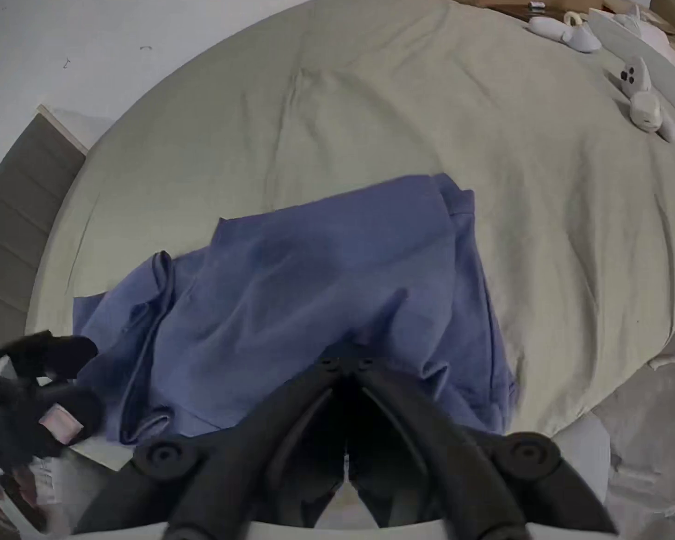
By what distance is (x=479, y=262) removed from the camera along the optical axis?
142mm

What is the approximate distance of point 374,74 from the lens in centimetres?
25.3

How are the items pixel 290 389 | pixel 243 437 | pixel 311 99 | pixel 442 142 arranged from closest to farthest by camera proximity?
pixel 243 437, pixel 290 389, pixel 442 142, pixel 311 99

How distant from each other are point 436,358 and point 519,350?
54 mm

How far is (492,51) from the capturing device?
22.2 cm

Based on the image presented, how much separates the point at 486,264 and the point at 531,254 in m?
0.033

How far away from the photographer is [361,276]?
0.145 metres

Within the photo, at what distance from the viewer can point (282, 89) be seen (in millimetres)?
298

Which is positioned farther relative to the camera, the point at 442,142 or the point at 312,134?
the point at 312,134

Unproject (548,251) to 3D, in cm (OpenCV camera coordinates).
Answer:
(13.9, -0.8, 13.6)

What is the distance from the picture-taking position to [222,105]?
341 mm

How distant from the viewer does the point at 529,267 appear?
0.454 ft

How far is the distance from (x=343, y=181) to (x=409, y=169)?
0.177 feet

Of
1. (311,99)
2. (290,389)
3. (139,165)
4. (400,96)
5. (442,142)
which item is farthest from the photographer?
(139,165)

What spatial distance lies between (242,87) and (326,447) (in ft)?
1.555

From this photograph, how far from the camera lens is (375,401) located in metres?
0.075

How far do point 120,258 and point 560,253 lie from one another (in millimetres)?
465

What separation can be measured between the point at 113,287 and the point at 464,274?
38.3 cm

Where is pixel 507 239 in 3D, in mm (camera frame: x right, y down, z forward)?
(112, -17, 149)

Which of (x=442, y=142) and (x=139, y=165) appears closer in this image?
(x=442, y=142)

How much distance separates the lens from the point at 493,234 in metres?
0.153

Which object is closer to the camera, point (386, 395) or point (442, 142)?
point (386, 395)

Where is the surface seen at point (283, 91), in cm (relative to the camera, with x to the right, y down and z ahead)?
(-7.5, -23.8, 29.4)
